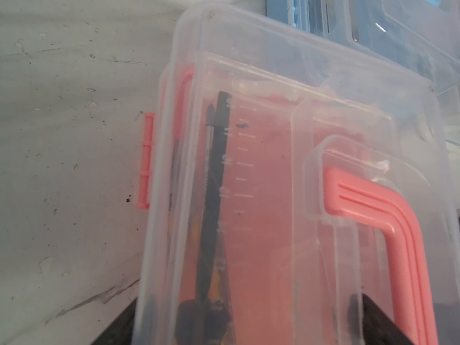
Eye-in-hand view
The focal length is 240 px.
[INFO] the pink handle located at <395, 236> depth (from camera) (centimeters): 9.6
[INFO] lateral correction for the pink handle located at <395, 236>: right
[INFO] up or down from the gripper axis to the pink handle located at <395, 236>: up
